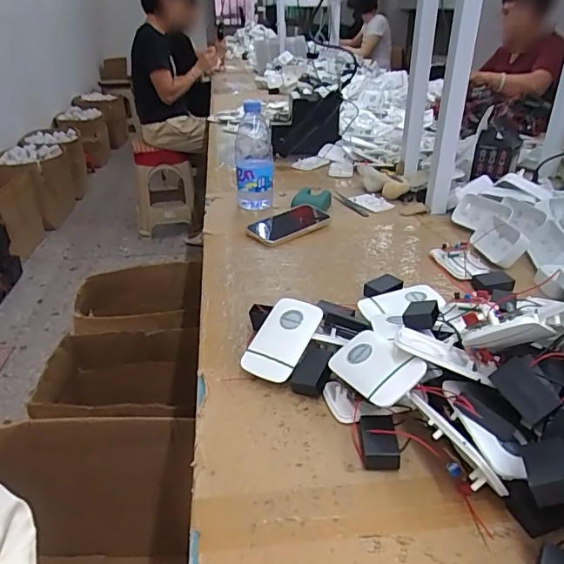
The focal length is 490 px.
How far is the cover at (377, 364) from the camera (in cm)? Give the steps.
Endpoints: (346, 343), (409, 392)
Real span ≈ 7.4 cm
Span in the image = sqrt((409 - 346)^2 + (392 - 343)^2) = 80 px
Depth = focal length * real span / span in the image = 490 * 7.4 / 80 = 45.3 cm
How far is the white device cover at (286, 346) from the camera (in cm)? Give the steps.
Endpoints: (304, 301), (259, 377)
Real span ≈ 9.4 cm
Span in the image = sqrt((304 - 259)^2 + (377 - 301)^2) = 88 px
Depth = focal length * real span / span in the image = 490 * 9.4 / 88 = 52.3 cm
